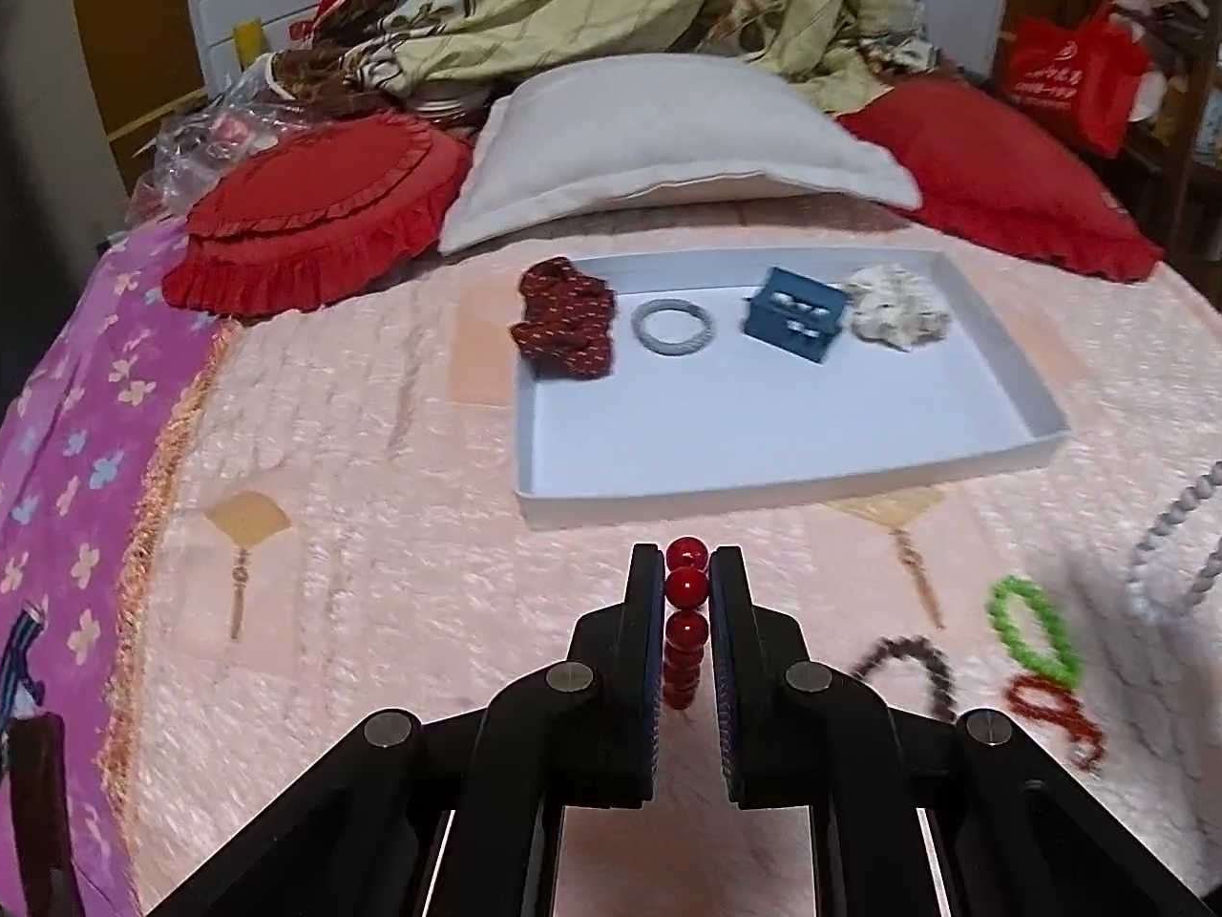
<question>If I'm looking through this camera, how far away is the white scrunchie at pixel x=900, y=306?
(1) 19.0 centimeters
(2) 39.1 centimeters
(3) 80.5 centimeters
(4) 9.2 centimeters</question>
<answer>(2)</answer>
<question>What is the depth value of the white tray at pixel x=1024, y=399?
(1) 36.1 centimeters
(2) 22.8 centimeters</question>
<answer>(1)</answer>
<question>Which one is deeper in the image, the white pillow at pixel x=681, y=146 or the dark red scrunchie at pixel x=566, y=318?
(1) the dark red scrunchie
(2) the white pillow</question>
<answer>(2)</answer>
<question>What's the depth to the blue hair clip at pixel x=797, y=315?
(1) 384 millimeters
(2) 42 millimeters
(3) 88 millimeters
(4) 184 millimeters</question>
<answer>(1)</answer>
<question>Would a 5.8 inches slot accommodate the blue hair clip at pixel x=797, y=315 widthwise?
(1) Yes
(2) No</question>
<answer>(1)</answer>
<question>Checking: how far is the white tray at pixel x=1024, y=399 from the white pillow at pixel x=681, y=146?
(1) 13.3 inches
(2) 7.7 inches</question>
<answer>(1)</answer>
